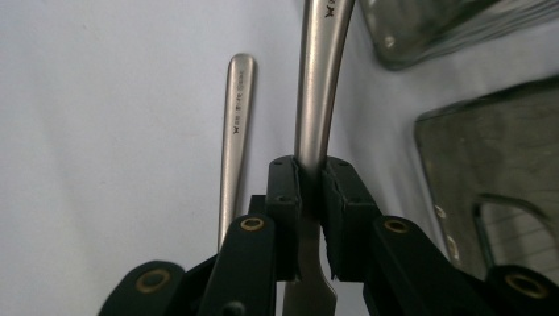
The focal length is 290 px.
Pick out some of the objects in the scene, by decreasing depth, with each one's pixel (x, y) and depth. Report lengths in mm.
silver metal utensil: [241, 69]; 135 mm
silver metal utensil: [326, 23]; 96 mm

